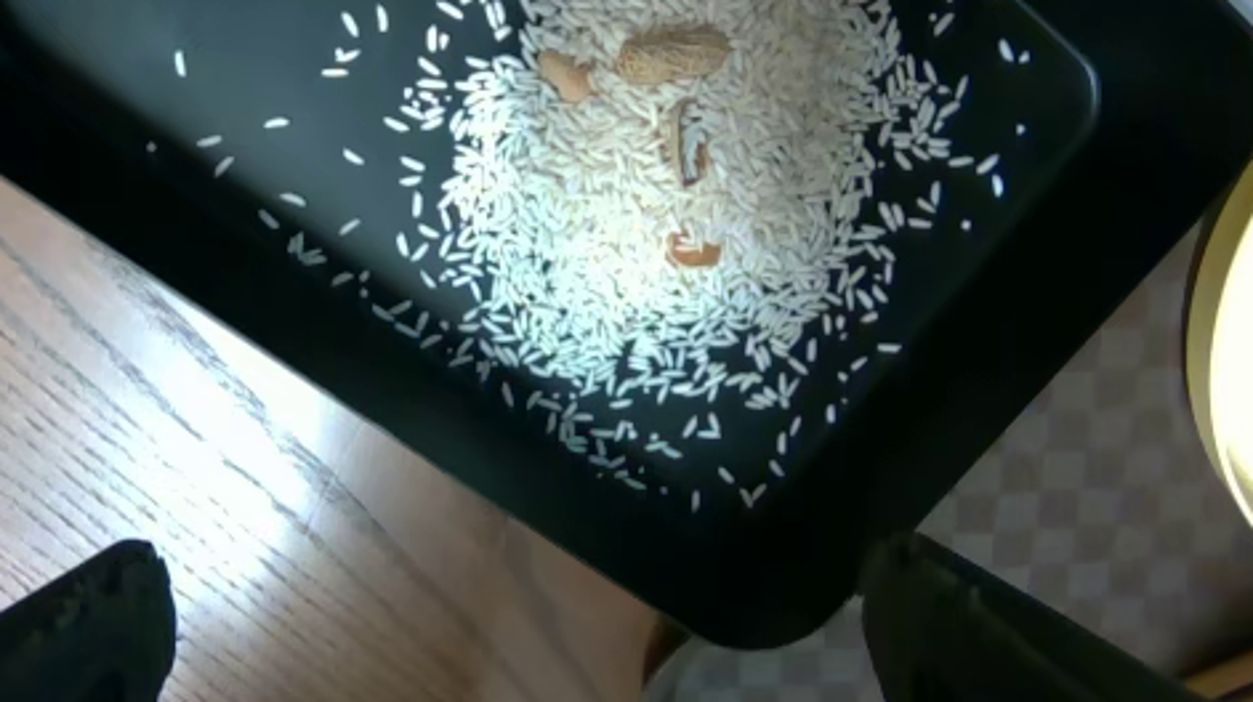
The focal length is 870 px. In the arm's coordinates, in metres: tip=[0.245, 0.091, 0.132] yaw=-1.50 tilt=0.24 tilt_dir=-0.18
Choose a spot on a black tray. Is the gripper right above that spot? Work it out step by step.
Black tray: at (17, 38)
Where the gripper would land: (478, 287)
Error right in the image ≈ -0.115 m
Error up in the image ≈ 0.064 m
Image right, in the arm's axes = (cos(yaw), sin(yaw)) = (cos(-1.50), sin(-1.50)) = (0.071, -0.997)
Image up, in the arm's axes = (-sin(yaw), cos(yaw)) = (0.997, 0.071)
Move = error right · image right + error up · image up = -0.115 · (0.071, -0.997) + 0.064 · (0.997, 0.071) = (0.056, 0.119) m
Goal = tip + move = (0.245, 0.091) + (0.056, 0.119) = (0.301, 0.210) m
Distance to move = √(0.056² + 0.119²) = 0.132 m
Lined up (within 0.02 m)? 0.132 ≥ 0.02, so no
